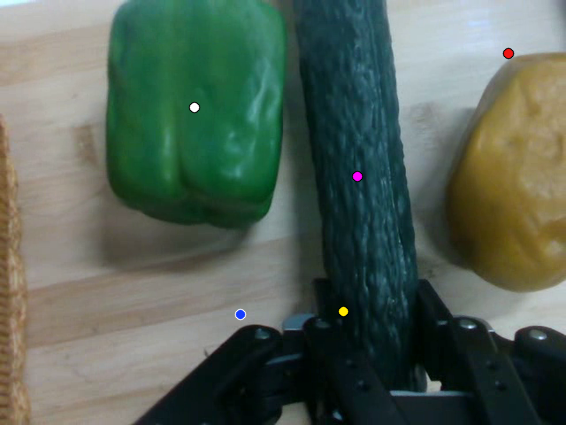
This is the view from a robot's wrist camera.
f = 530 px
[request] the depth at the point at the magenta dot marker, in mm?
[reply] Approximately 167 millimeters.
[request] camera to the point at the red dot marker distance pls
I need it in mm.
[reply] Approximately 240 millimeters.
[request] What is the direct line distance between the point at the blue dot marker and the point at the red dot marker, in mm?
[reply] Approximately 164 millimeters.
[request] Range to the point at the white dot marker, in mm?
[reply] Approximately 176 millimeters.
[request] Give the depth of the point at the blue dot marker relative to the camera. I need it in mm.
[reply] Approximately 214 millimeters.
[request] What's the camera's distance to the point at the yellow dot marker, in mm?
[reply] Approximately 162 millimeters.
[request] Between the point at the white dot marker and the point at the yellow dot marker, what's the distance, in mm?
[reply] Approximately 81 millimeters.
